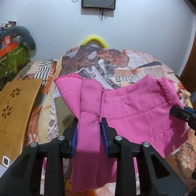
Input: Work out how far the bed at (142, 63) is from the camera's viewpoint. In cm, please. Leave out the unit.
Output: 50.2
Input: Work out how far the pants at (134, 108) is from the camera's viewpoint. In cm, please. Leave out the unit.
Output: 15.5
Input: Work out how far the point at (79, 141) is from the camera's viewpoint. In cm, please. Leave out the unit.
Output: 9.6
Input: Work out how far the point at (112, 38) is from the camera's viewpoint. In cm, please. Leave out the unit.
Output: 109.7
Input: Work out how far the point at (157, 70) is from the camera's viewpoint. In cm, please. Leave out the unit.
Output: 46.7
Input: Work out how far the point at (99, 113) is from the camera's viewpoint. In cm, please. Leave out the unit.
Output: 11.7
